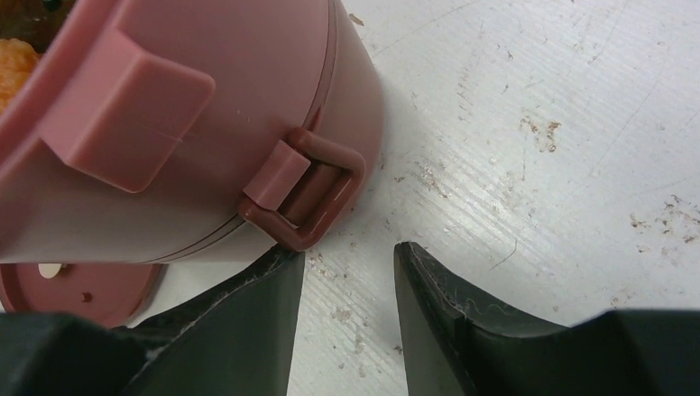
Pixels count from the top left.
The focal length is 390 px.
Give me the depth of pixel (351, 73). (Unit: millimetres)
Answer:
150
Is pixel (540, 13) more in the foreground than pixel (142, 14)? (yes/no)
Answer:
no
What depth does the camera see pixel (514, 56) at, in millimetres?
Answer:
199
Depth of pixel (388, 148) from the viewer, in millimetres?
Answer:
211
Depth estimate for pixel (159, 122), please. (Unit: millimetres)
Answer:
68
